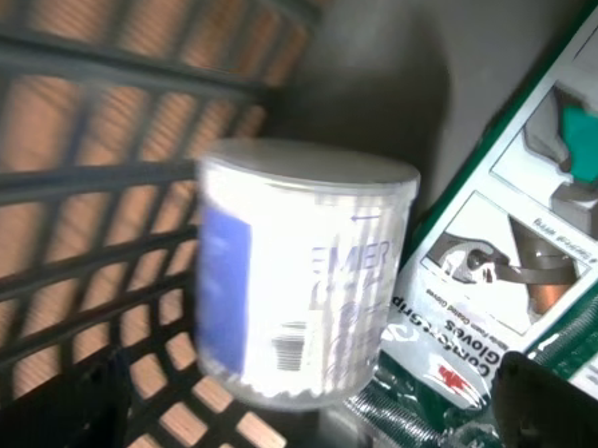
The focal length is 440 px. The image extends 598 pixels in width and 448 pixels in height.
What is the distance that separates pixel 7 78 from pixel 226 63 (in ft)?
0.225

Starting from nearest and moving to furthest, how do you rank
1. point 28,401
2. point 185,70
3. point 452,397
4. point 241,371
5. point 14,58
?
point 28,401 → point 14,58 → point 185,70 → point 241,371 → point 452,397

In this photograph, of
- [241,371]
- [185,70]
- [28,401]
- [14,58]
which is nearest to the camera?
[28,401]

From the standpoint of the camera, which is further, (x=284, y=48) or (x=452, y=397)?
(x=452, y=397)

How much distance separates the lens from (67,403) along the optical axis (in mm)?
73

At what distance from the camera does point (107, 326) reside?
18.7 centimetres

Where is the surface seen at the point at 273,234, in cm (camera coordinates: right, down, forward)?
(-0.8, 0.3, 13.5)

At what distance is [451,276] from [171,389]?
14.3 cm

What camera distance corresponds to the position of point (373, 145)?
186mm

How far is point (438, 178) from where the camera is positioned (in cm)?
17.8

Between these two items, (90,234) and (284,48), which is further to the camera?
(284,48)

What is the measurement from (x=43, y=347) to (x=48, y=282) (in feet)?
0.109

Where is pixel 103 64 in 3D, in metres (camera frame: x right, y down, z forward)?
(-0.048, -0.039, 0.108)

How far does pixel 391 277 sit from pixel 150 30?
10.9 centimetres

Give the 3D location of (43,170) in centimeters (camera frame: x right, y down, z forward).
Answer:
(-6.5, -1.4, 11.3)

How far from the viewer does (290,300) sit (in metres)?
0.142

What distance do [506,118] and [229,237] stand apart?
0.112 meters

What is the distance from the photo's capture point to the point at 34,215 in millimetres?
121

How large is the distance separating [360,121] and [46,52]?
0.400 ft

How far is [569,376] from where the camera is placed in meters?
0.170

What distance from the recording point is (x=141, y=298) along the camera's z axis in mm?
199

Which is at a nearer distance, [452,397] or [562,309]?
[562,309]

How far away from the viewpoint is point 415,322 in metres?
0.192
